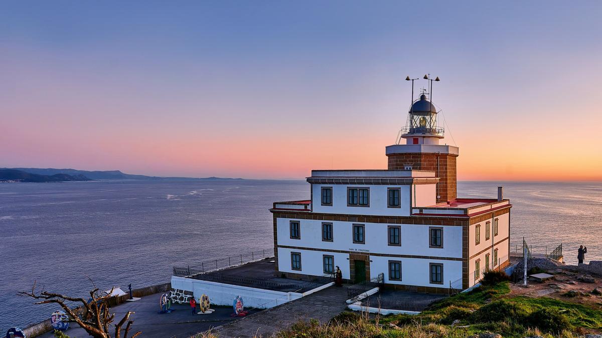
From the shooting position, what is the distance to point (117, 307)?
33.0m

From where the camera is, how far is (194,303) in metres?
29.1

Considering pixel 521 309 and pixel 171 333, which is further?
pixel 171 333

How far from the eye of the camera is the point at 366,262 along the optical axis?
29.2m

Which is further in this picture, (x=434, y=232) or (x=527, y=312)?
(x=434, y=232)

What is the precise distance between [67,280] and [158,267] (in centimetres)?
1006

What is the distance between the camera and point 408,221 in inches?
1090

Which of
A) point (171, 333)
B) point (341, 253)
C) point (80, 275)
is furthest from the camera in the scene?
point (80, 275)

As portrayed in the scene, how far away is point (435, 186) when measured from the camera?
31688 millimetres

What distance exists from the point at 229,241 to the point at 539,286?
52946 mm

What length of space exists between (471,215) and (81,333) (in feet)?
88.0

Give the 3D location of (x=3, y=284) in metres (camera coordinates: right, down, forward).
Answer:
(-31.97, 12.47, 44.94)

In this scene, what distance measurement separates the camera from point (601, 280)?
2694 centimetres

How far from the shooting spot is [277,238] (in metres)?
32.8

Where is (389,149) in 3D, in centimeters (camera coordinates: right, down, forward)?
(738, -164, 3503)

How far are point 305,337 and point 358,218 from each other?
1654cm

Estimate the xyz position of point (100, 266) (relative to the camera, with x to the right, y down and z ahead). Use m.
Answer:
(-25.36, 12.35, 52.72)

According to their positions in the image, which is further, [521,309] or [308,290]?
[308,290]

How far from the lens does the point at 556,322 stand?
1412 centimetres

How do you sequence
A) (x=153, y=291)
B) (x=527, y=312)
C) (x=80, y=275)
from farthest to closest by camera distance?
(x=80, y=275)
(x=153, y=291)
(x=527, y=312)

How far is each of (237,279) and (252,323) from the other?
10.0 m

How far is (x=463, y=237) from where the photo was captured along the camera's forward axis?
2616 cm

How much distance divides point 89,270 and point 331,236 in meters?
35.3
